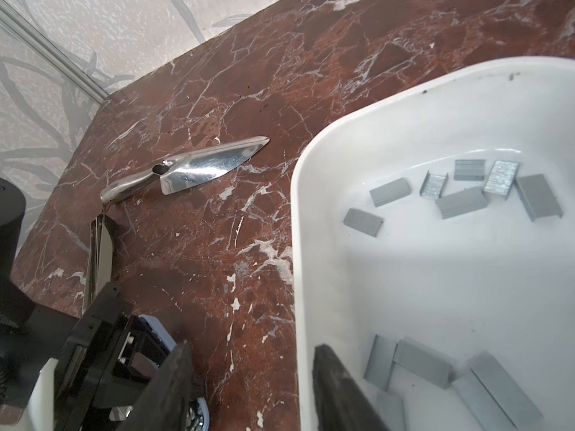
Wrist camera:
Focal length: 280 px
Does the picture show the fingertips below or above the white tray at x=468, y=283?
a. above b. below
b
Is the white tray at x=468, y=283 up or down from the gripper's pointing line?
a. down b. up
a
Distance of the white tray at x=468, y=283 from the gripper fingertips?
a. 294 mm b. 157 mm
b
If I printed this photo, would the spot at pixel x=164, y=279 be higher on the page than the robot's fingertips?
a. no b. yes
b
